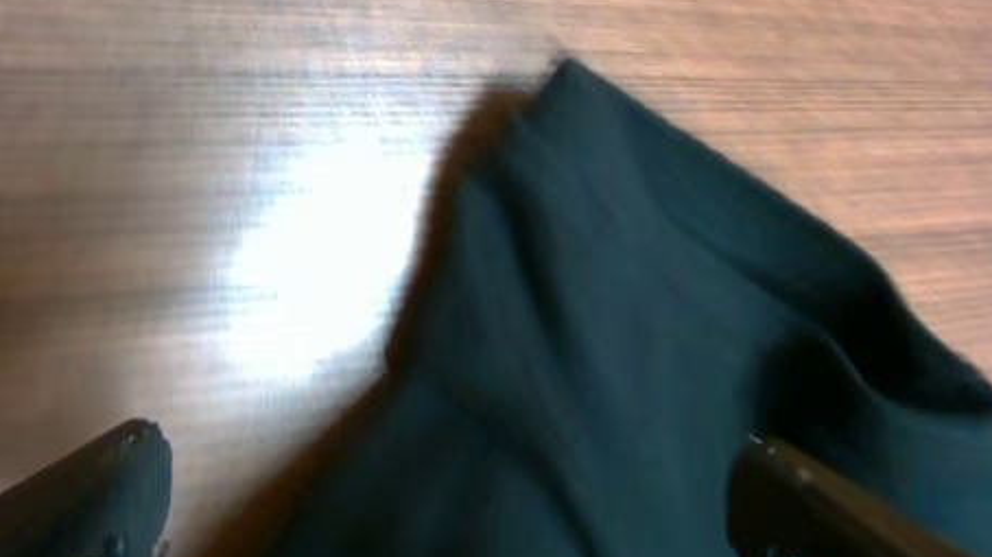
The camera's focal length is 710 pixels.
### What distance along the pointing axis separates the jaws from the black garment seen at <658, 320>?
7.3 centimetres.

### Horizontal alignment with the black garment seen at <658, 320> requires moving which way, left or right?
Right.

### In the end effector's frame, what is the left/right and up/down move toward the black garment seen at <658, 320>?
5.0 centimetres to the right; 2.8 centimetres down.

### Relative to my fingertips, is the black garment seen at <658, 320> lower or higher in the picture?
Higher.

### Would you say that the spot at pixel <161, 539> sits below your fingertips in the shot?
Yes.

